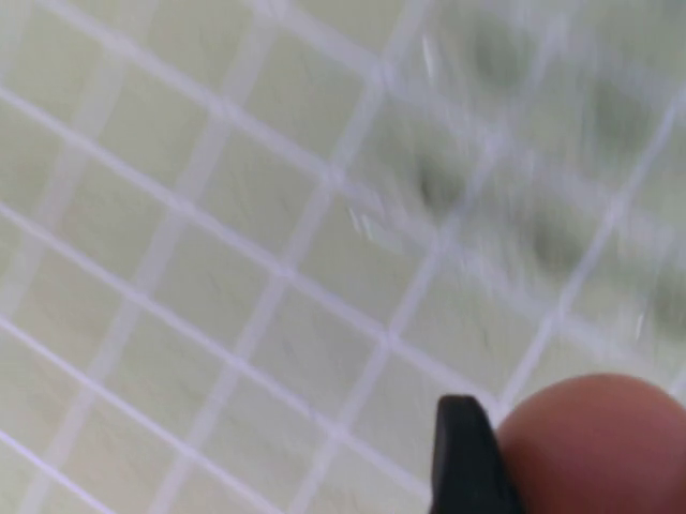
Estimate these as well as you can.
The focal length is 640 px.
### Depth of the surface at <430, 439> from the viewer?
0.258m

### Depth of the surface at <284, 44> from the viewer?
0.260m

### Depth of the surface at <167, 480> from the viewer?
0.274m

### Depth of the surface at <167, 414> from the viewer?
0.274m

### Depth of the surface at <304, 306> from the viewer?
0.263m

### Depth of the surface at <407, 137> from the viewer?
0.255m

